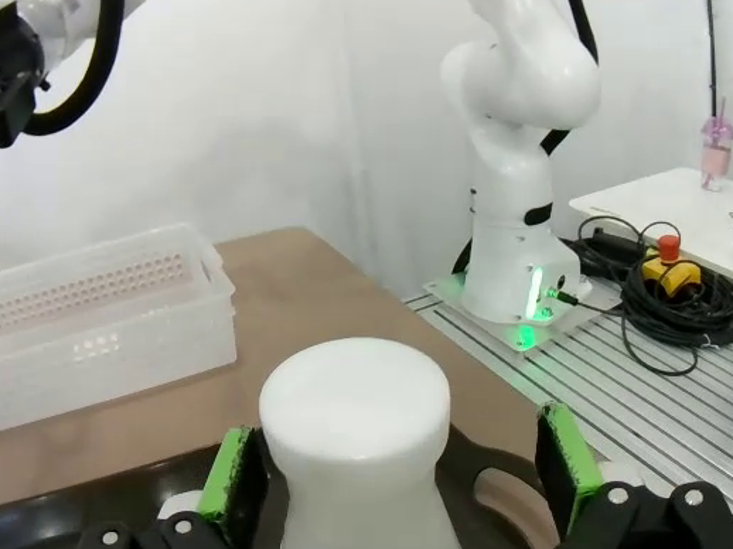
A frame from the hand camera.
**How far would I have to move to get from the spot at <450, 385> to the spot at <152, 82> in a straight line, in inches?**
40.9 in

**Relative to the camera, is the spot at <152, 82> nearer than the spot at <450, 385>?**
nope

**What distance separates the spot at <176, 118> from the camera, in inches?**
45.1 in

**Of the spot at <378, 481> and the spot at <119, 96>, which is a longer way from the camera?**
the spot at <119, 96>

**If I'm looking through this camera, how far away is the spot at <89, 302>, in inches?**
20.9 in

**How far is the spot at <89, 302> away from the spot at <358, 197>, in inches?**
41.7 in

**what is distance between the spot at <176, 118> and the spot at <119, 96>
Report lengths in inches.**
6.0 in

